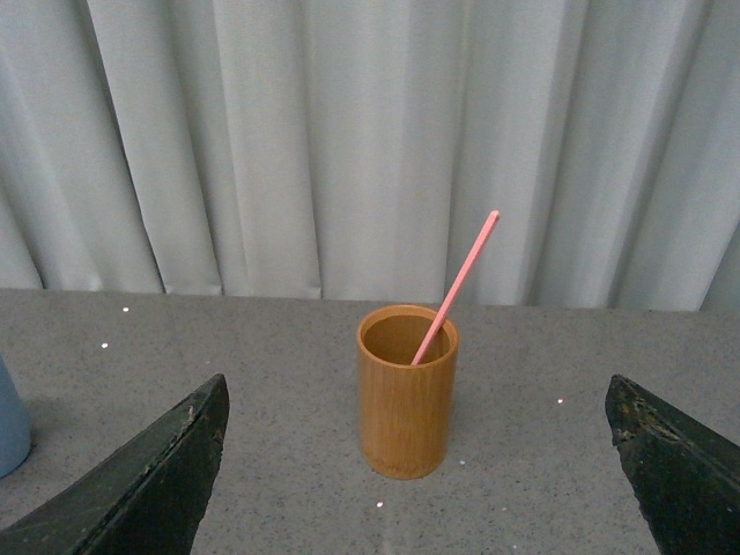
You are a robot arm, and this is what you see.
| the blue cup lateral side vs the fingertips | Left. |
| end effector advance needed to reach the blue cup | 20.8 cm. |
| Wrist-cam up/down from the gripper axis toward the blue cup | Down. |
